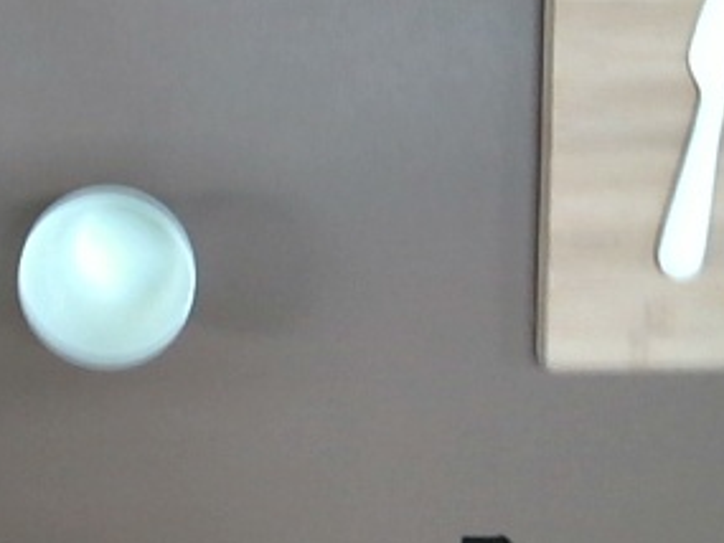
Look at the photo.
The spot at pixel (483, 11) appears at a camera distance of 50.3 cm.
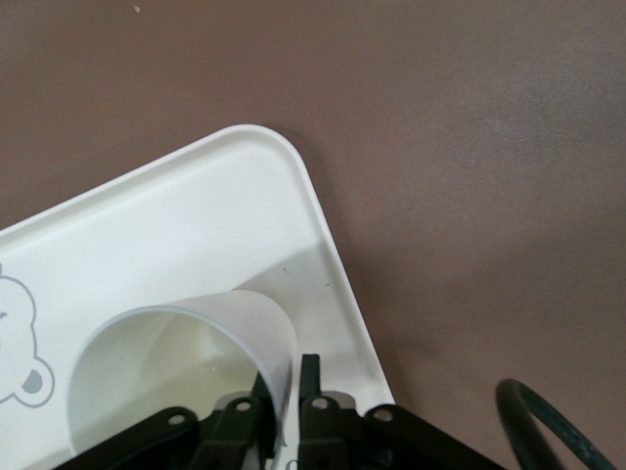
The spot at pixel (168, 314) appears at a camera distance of 18.0 cm.
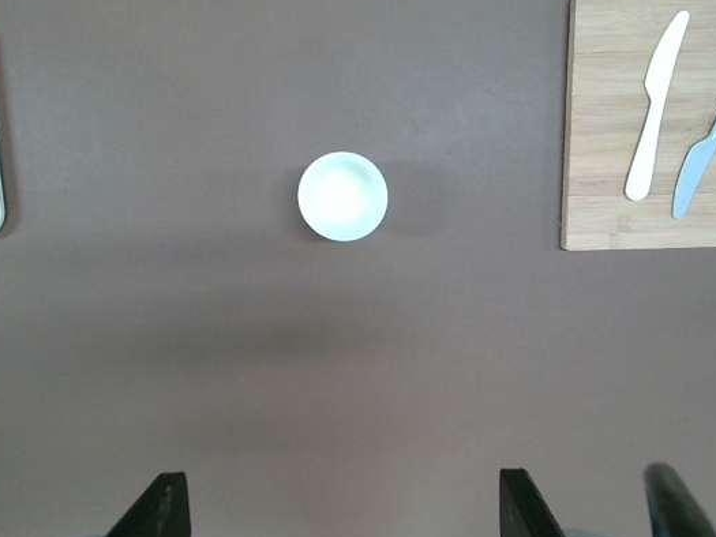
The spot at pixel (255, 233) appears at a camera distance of 54.5 cm.
